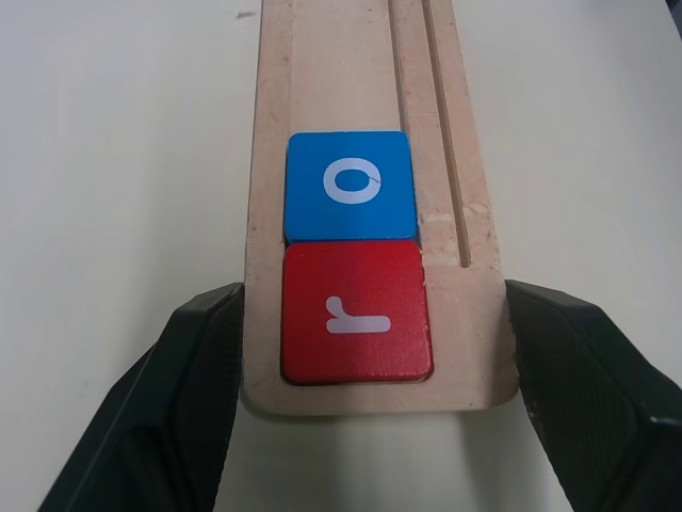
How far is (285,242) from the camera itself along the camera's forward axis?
0.322 ft

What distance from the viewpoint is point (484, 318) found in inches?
3.56

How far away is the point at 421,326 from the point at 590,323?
0.031 m

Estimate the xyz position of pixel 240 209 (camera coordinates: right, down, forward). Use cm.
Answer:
(-2.7, -1.3, 11.2)

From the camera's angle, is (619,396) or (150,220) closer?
(619,396)

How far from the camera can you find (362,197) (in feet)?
0.317

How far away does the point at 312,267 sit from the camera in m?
0.091

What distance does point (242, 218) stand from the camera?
11.2 cm

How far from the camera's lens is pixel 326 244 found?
0.093 meters

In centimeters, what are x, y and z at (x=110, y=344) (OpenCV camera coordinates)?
(-5.4, 2.0, 9.8)

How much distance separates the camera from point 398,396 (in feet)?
0.277

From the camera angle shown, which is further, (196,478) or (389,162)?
(389,162)

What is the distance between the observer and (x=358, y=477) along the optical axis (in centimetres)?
8.6

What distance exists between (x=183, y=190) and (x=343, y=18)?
0.237ft

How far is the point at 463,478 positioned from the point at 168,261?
8.5 centimetres

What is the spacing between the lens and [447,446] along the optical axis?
0.288 feet

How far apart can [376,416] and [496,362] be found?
27 millimetres

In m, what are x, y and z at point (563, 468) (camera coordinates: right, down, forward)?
(0.043, 0.041, 0.080)

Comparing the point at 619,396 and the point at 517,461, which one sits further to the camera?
the point at 517,461

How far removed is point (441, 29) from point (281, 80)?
5.1 cm

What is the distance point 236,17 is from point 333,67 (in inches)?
1.65

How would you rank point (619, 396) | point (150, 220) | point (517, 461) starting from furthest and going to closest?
point (150, 220), point (517, 461), point (619, 396)

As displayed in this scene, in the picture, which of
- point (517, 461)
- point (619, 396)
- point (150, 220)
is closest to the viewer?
point (619, 396)
